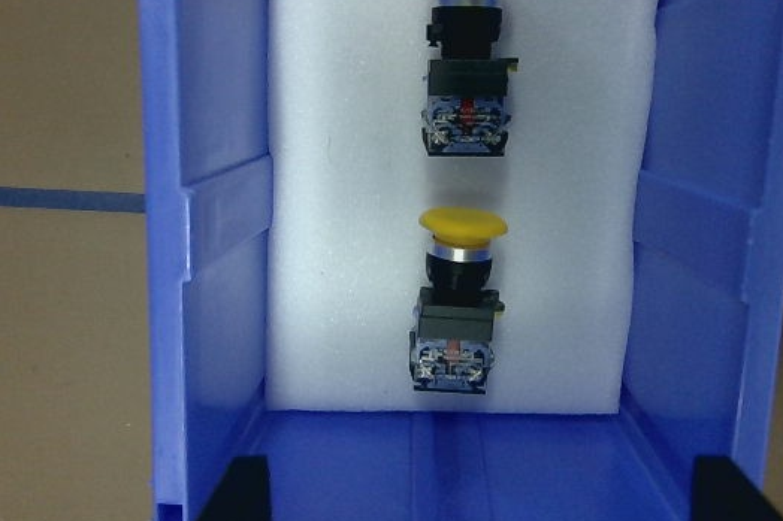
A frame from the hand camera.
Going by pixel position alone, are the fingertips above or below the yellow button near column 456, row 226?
The fingertips appear below the yellow button near column 456, row 226 in the 2D image.
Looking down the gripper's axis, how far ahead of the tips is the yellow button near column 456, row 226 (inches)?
Around 5.4 inches to go.
